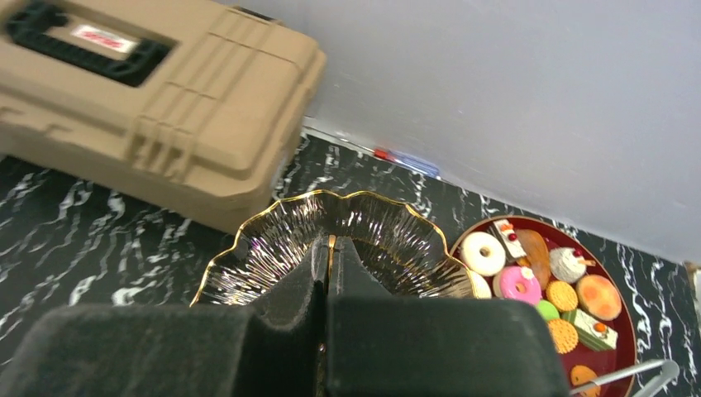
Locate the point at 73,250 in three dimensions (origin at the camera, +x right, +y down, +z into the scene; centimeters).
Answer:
(-36.5, 6.3, 46.7)

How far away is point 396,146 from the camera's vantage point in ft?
2.06

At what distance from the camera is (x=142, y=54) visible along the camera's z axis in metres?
0.36

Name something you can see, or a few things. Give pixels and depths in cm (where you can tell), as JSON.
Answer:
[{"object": "pink donut", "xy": [518, 284], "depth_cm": 53.6}, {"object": "stand", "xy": [269, 248]}, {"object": "red tray", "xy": [631, 331], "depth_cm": 53.0}]

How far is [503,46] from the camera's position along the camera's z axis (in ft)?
1.46

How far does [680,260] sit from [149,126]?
0.86 metres

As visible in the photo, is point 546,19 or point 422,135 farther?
point 422,135

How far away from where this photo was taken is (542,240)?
57.8cm

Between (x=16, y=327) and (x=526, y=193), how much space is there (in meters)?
0.74

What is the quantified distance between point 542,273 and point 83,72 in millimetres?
641

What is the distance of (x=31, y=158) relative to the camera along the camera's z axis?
488 mm

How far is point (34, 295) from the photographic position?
0.43 meters

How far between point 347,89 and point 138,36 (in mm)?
289

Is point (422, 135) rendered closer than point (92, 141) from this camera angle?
No

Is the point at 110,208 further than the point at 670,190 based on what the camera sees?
No

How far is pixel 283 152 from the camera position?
403mm

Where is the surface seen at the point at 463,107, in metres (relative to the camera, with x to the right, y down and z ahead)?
(0.166, -0.140, 0.530)

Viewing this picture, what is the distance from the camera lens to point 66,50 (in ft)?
1.15
